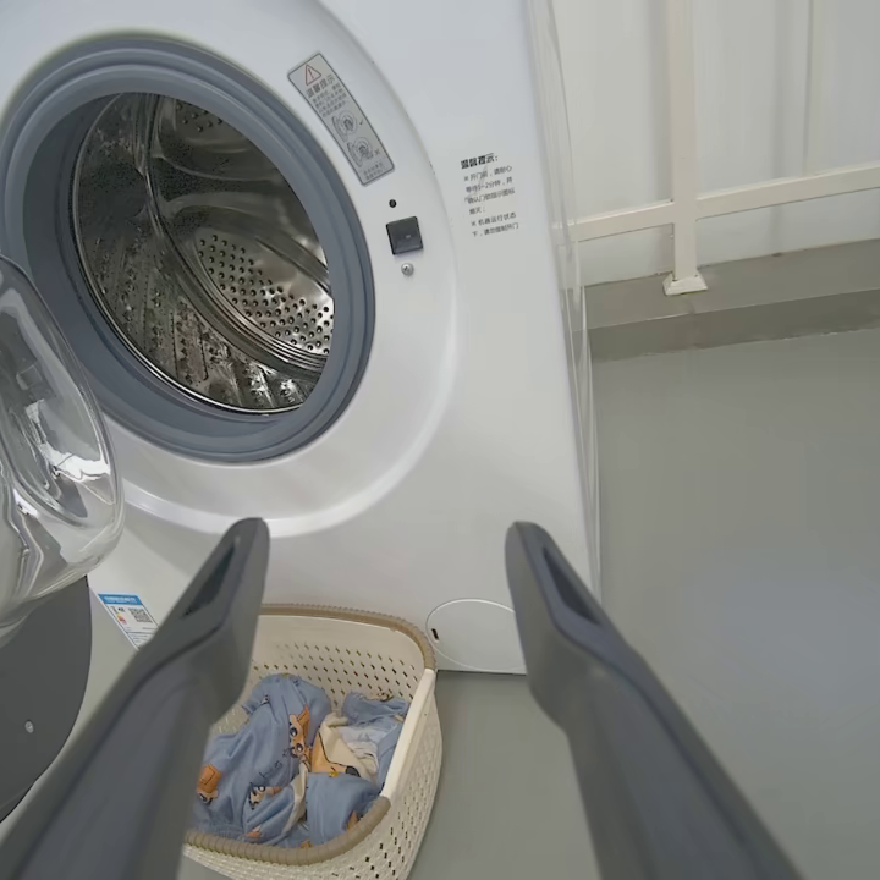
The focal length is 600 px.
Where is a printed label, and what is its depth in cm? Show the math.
Position in the image: (485, 172)
Opposite edges: (485, 154), (493, 235)
Size in pixels = √((493 − 485)² + (235 − 154)²) = 81 px
Physical size ≈ 4.5 cm
Depth = focal length × physical size / size in pixels = 600 × 4.5 / 81 = 33.3 cm
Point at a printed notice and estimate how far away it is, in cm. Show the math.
Position in the image: (317, 81)
Opposite edges: (304, 63), (382, 176)
Size in pixels = √((382 − 304)² + (176 − 63)²) = 137 px
Physical size ≈ 7.9 cm
Depth = focal length × physical size / size in pixels = 600 × 7.9 / 137 = 34.6 cm
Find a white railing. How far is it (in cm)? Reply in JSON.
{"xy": [692, 205], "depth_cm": 99.7}
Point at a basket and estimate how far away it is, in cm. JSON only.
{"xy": [361, 652], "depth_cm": 57.8}
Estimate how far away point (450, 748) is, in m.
0.563
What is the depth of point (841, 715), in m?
0.483
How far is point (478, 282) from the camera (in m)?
0.380
